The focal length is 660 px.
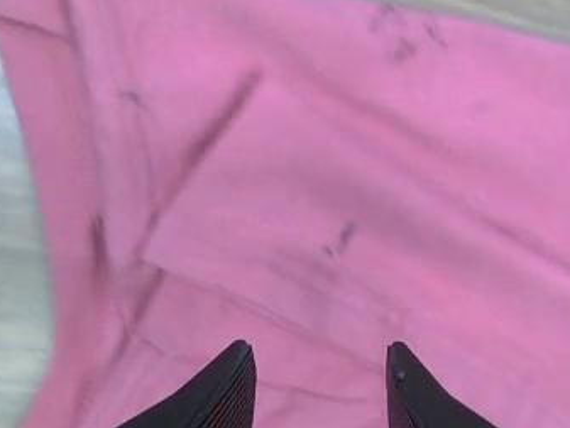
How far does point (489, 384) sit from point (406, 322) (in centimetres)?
4.7

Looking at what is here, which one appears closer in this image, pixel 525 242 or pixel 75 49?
pixel 75 49

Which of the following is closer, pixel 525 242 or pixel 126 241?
pixel 126 241

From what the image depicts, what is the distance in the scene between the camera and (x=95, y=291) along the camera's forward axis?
9.34 inches

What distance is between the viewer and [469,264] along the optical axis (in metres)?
0.257

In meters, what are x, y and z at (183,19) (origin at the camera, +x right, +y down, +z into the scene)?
(-0.034, -0.065, 0.233)

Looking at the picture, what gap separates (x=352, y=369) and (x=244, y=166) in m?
0.088

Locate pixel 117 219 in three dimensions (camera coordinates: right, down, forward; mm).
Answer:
(-57, 2, 236)

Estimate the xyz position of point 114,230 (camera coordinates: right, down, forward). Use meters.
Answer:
(-0.059, 0.006, 0.236)

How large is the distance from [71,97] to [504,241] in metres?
0.168

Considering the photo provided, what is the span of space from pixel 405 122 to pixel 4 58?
0.138m

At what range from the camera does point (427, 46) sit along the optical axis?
247 millimetres

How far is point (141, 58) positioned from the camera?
0.760 feet

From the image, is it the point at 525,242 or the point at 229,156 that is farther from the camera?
the point at 525,242

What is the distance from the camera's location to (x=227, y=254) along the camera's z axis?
0.243m

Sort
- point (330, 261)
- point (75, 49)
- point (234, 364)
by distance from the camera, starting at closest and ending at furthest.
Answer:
point (234, 364) → point (75, 49) → point (330, 261)

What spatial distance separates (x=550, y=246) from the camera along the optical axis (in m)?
0.262

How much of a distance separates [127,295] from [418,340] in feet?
0.367

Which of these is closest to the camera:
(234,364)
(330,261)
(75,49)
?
(234,364)

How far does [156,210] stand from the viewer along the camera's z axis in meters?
0.238

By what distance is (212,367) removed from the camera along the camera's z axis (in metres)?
0.128

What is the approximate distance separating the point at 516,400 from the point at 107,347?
16.7 centimetres

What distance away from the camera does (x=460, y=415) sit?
9.7cm
